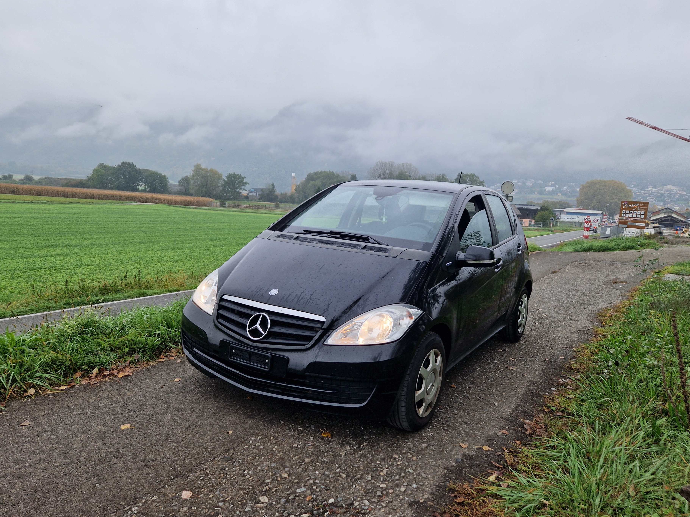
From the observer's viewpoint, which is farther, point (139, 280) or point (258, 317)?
point (139, 280)

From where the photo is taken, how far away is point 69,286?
909 cm

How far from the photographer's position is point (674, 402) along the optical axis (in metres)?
2.60

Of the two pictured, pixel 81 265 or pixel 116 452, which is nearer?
pixel 116 452

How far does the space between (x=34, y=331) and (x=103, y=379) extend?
3.07ft

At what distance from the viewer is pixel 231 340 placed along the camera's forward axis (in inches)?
124

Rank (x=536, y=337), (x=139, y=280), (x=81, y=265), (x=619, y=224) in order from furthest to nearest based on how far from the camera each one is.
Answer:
(x=619, y=224) → (x=81, y=265) → (x=139, y=280) → (x=536, y=337)

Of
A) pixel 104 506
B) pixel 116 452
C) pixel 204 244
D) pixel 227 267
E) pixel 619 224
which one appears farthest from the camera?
pixel 619 224

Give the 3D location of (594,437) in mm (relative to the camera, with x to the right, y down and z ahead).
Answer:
(1622, 1164, 2929)

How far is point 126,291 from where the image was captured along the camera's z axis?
8590 millimetres

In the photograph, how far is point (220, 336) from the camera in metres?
3.22

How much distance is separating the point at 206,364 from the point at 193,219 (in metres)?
46.0

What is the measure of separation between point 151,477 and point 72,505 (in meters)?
0.39

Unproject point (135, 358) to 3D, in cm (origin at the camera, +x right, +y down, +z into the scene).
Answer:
(-205, 98, 454)

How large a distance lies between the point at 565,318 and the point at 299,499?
5.71 meters

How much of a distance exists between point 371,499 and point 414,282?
1.38 metres

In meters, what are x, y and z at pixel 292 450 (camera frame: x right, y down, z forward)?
(-0.34, 1.23, 2.96)

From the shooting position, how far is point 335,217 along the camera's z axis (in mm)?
4274

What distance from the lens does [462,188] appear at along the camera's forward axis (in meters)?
4.46

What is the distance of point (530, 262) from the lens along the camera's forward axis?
14938 millimetres

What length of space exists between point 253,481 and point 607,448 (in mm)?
2114

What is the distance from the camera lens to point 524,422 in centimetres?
349

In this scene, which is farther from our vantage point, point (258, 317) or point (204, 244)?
point (204, 244)
